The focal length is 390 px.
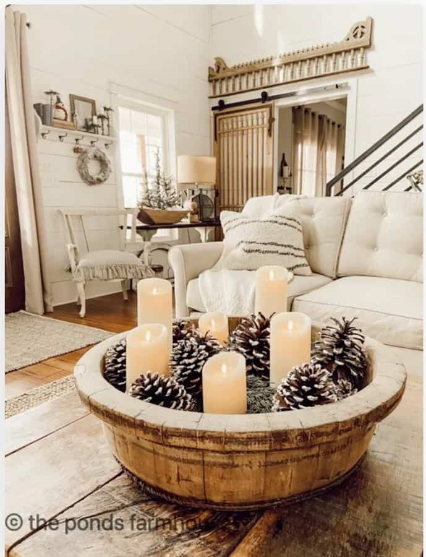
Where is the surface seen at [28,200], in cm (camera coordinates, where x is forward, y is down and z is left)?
(307, -61, 146)

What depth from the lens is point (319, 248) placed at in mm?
2236

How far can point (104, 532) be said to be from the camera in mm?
484

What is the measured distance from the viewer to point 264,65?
465 centimetres

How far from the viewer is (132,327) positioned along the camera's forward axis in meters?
2.76

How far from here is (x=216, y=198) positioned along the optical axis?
5.27 meters

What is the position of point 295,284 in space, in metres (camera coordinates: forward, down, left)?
(1.92, 0.03, -0.41)

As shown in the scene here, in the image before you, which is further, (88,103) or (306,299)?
(88,103)

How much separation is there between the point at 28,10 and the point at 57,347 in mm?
2723

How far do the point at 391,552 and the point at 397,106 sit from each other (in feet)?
14.3

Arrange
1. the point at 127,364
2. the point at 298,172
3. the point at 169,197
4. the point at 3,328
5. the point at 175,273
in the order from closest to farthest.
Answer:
the point at 127,364 → the point at 3,328 → the point at 175,273 → the point at 169,197 → the point at 298,172

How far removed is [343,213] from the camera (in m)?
2.23

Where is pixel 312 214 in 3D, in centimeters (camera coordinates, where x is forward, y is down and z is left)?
(233, -39, -60)

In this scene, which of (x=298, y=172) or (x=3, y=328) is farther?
(x=298, y=172)

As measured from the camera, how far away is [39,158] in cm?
329

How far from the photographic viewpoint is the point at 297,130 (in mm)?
6145

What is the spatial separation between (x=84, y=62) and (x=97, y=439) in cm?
381

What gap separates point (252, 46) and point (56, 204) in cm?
318

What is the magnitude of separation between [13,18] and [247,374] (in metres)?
3.45

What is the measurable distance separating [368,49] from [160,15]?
2300 millimetres

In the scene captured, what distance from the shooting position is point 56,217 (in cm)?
346

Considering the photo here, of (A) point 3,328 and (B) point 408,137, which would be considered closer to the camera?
(A) point 3,328

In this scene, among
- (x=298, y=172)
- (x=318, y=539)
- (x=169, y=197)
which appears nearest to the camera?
(x=318, y=539)
